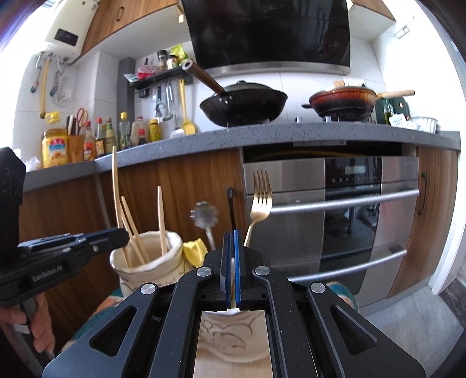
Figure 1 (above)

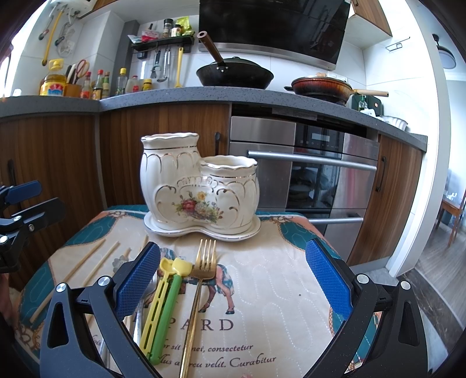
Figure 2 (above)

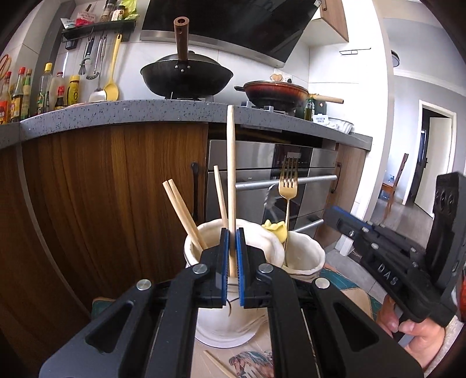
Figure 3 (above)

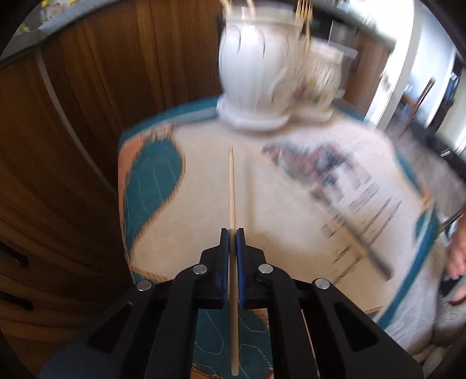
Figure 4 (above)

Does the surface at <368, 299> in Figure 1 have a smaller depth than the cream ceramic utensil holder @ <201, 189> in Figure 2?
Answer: no
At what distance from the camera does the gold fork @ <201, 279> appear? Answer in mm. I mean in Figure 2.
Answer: 186 millimeters
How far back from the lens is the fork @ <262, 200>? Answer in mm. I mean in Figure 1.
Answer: 203 millimeters
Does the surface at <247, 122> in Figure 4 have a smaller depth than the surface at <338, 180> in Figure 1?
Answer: yes
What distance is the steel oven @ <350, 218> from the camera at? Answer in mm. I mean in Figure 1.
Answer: 417 millimeters
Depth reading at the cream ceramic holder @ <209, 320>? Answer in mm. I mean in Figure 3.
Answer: 129 millimeters
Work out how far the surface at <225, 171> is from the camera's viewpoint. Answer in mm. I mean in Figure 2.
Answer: 216 millimeters
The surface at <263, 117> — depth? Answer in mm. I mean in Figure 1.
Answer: 627 millimeters
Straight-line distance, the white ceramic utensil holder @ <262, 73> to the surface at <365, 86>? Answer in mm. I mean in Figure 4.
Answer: 1020 millimeters
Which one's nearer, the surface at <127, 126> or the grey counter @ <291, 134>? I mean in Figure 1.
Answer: the grey counter @ <291, 134>
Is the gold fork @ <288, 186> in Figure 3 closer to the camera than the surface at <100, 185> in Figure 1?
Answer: yes
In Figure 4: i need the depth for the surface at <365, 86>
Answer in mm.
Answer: 670 millimeters
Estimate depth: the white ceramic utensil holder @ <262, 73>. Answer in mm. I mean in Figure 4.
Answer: 144 millimeters
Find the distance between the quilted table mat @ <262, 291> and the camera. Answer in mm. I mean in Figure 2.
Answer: 173 millimeters
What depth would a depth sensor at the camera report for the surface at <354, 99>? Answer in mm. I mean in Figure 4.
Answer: 729 millimeters
